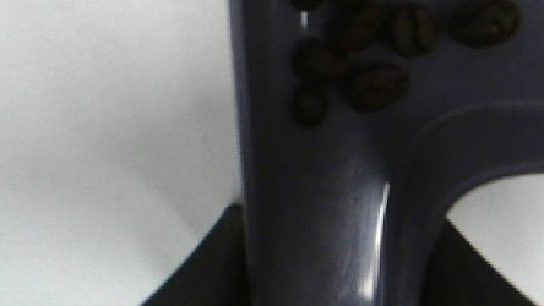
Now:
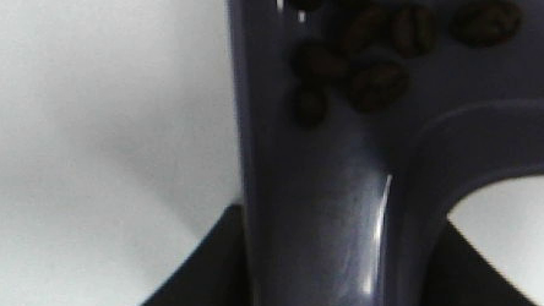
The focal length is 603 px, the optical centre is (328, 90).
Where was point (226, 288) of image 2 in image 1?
on the gripper
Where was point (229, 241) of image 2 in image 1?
on the gripper
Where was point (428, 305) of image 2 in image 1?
on the gripper
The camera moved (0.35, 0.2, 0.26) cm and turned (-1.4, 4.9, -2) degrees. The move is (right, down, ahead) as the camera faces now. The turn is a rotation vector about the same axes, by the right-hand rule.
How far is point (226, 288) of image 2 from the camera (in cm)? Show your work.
In image 1: it moves with the camera, so can't triangulate
Estimated depth: about 8.8 cm
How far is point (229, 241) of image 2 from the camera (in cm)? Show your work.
In image 1: it moves with the camera, so can't triangulate
Estimated depth: about 10.0 cm
